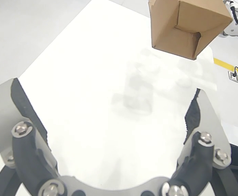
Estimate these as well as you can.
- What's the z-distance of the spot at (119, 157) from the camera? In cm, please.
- Somewhere near 38.3 cm.
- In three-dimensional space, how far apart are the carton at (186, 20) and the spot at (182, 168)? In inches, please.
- Looks like 7.9 in.
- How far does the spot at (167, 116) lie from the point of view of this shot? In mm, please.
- Close to 482 mm.
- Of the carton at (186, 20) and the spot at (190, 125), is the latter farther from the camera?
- no
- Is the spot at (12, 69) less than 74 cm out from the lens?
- no
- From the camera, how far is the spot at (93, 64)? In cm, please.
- It's about 50.2 cm away.
